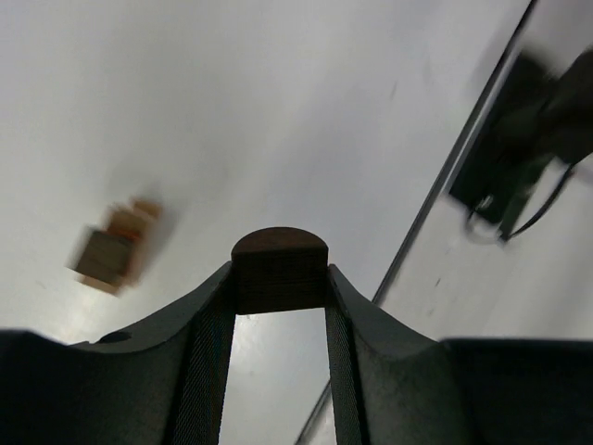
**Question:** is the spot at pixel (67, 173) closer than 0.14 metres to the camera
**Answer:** No.

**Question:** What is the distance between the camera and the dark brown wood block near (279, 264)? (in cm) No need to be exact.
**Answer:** 13 centimetres.

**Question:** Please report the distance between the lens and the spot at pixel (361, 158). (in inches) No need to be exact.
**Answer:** 15 inches.

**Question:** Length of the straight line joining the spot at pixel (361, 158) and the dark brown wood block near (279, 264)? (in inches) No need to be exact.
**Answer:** 11 inches.

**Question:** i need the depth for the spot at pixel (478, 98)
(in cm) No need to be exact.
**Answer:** 42 centimetres.

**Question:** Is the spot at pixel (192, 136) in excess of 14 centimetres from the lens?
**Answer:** Yes.

